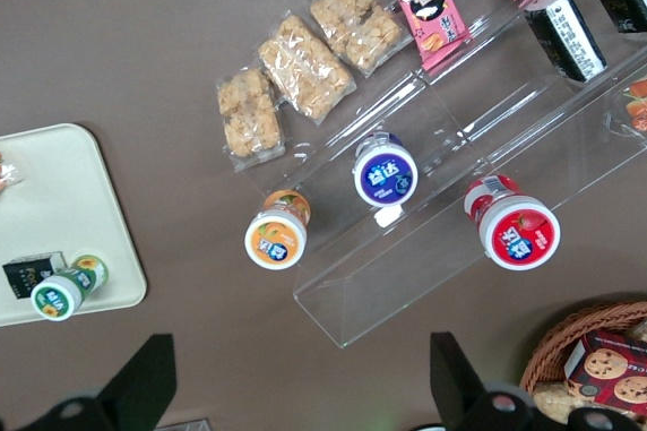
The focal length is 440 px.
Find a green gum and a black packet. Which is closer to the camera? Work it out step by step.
Green gum: pixel (65, 291), depth: about 53.2 cm
Black packet: pixel (33, 274), depth: about 59.1 cm
Compare the depths: 53.2 < 59.1
Closer: green gum
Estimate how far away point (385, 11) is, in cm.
45.0
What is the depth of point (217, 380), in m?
0.66
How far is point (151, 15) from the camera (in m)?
0.51
